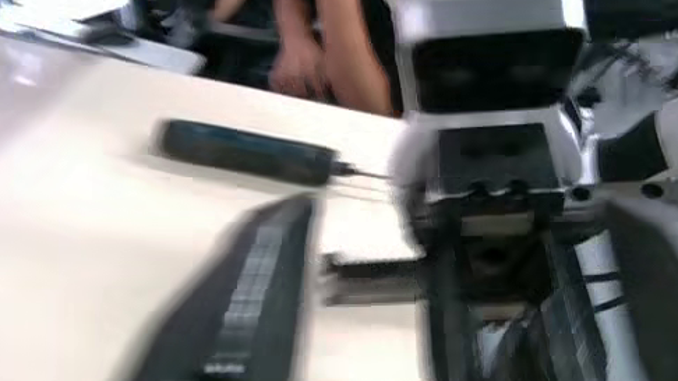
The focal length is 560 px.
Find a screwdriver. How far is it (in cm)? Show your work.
Location: (187, 141)
Endpoints: (265, 176), (273, 137)
Apparent size = √((273 - 265)² + (176 - 137)²) = 40 px
Physical size ≈ 3.8 cm
Depth = focal length · physical size / apparent size = 560 · 3.8 / 40 = 53.2 cm
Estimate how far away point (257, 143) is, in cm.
51.5
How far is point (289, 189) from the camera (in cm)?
52.2
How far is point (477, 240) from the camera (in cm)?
15.3
